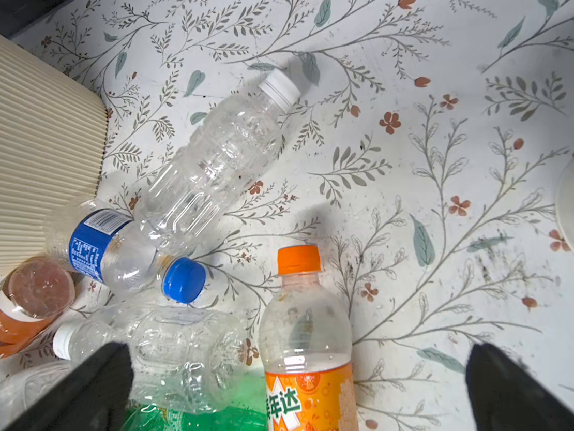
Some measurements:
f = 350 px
**A horizontal line sweeps down the photo from the top edge. Which of the orange-label bottle at x=307, y=377 or the blue-label bottle at x=111, y=245 does it touch first?**
The blue-label bottle.

**Which side of centre, left or right, is the only one the blue-label bottle at x=111, y=245 is present in?**
Left.

**Would the blue-label bottle at x=111, y=245 be on the left or right hand side of a person facing the camera head-on?**
Right.

**Calling sorted(objects, key=lambda o: o.y) on pixel coordinates with y pointing down, which is first, the orange-label bottle at x=307, y=377 or the blue-label bottle at x=111, y=245?**
The blue-label bottle.

